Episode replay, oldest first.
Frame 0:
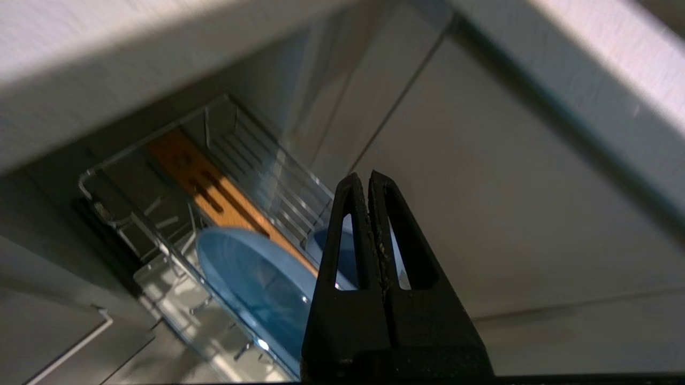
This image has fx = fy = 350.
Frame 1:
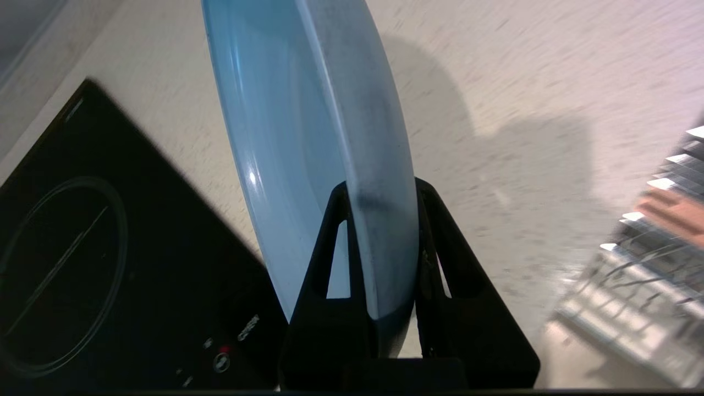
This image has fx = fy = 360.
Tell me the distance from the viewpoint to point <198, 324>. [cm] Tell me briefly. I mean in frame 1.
The camera is separated from point <198, 324> by 27.3 cm.
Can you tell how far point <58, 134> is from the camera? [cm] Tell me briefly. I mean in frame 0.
The range from the camera to point <58, 134> is 13.9 cm.
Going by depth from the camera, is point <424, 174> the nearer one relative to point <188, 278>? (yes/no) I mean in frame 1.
yes
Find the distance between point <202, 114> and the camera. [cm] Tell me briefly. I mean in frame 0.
Point <202, 114> has a depth from the camera of 47.7 cm.
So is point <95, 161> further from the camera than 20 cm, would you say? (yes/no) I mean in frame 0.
yes
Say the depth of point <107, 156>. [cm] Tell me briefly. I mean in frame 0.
From the lens, point <107, 156> is about 40.3 cm away.
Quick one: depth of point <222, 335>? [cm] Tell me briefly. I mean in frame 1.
The z-distance from the camera to point <222, 335> is 26.4 cm.
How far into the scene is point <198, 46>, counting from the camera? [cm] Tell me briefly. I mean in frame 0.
The estimated depth of point <198, 46> from the camera is 16.4 cm.
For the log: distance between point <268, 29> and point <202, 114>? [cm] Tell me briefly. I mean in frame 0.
distance from point <268, 29> to point <202, 114> is roughly 32.5 cm
